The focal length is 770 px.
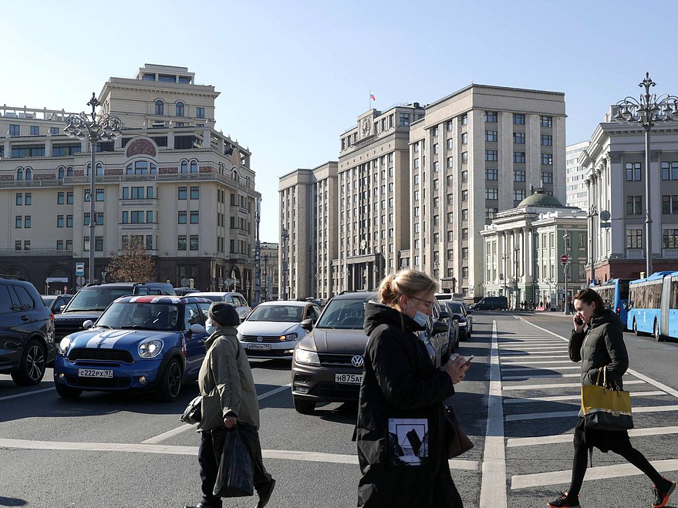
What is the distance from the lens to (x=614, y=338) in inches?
248

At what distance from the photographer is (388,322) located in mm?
3729

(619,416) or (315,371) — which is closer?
(619,416)

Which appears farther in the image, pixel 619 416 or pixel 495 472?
pixel 495 472

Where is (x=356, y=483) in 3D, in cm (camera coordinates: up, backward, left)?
(-204, -686, -16)

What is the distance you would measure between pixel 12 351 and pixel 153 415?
4270 millimetres

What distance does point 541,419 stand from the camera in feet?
34.3

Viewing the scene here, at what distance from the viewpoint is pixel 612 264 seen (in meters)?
73.9

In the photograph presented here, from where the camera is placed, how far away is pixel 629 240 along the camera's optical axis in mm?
74451

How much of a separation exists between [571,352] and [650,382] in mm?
8907

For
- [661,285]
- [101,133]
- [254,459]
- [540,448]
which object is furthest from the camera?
[101,133]

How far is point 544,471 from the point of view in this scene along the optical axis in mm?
7405

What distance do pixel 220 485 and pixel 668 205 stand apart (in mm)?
76709

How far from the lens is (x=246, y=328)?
59.6 feet

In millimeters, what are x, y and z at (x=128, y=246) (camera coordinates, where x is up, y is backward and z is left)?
(786, -78856, 21536)

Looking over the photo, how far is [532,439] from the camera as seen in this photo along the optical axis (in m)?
9.08

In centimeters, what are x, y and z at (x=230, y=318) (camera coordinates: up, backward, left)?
(-51, -613, 86)

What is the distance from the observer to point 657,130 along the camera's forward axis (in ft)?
242

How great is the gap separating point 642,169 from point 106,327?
71.9 meters

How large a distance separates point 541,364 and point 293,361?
9.98 m

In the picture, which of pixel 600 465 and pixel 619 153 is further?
pixel 619 153

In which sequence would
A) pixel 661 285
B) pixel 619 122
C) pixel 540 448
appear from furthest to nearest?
pixel 619 122 > pixel 661 285 > pixel 540 448

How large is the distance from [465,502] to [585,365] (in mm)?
1502
